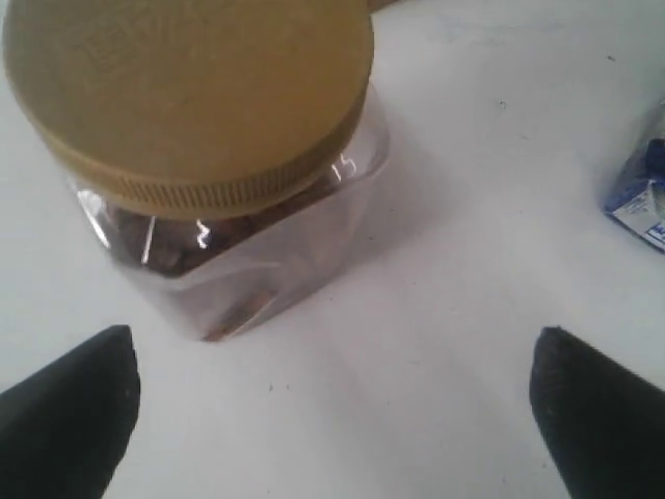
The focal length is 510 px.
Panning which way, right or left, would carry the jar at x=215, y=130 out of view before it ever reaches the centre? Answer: right
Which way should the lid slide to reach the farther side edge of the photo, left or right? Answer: right
